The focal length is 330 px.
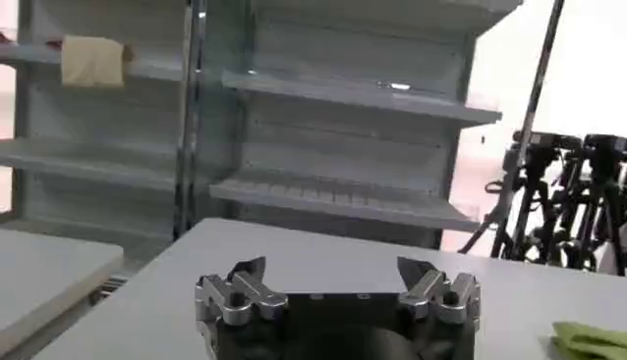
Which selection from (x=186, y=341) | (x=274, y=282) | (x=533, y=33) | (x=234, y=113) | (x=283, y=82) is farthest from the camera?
(x=533, y=33)

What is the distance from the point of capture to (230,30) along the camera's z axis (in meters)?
1.12

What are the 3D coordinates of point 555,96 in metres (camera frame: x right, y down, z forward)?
(1.185, -0.409, 1.575)

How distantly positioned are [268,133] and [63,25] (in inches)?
39.19

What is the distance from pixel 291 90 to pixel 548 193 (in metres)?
0.96

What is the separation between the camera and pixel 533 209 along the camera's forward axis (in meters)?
1.19

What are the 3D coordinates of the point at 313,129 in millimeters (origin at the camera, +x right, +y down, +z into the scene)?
(2, -212, 1377)

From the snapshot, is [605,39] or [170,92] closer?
[170,92]

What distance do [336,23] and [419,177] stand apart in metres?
0.73

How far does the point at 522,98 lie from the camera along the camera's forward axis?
156.6 cm

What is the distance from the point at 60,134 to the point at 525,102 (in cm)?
214.6

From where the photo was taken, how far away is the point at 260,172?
1.37m

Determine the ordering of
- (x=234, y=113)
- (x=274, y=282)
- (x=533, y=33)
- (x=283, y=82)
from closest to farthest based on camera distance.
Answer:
(x=274, y=282), (x=283, y=82), (x=234, y=113), (x=533, y=33)

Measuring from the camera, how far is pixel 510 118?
157.5cm

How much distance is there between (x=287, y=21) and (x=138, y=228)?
1.11 meters

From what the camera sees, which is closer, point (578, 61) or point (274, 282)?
point (274, 282)

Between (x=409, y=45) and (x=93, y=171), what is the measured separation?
50.39 inches

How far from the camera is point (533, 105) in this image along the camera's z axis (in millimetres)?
904

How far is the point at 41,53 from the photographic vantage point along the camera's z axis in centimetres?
104.0

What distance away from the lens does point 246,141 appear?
139.2 centimetres

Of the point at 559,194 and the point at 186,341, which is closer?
the point at 186,341

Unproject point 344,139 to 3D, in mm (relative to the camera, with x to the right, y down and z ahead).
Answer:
(131, -171, 1381)

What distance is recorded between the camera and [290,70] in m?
1.38
